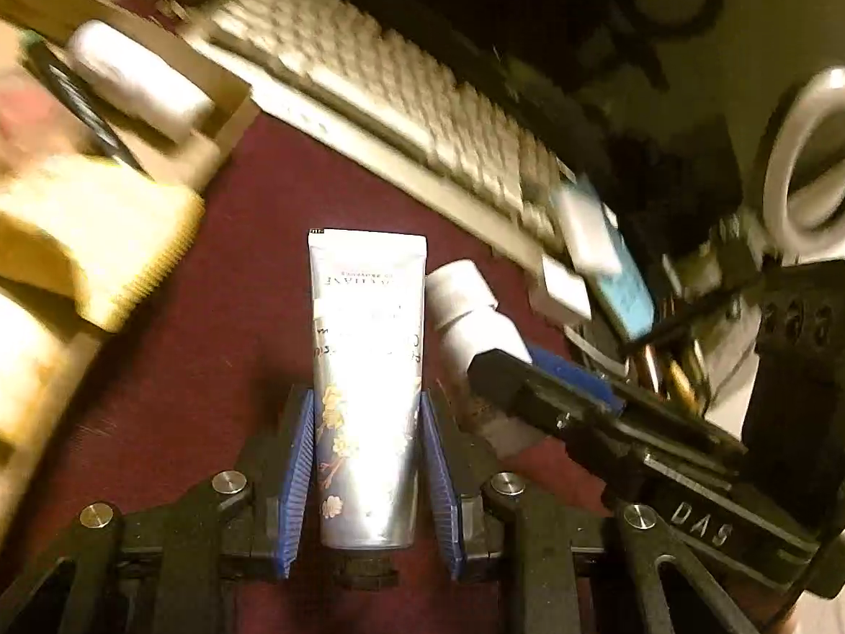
Does a 6 centimetres opening suffice to grasp the silver tube seen at (368, 278) across its width? Answer yes or no. Answer: yes
Can you tell me whether the keyboard seen at (320, 67) or the silver tube seen at (368, 278) is closer to the camera? Answer: the silver tube
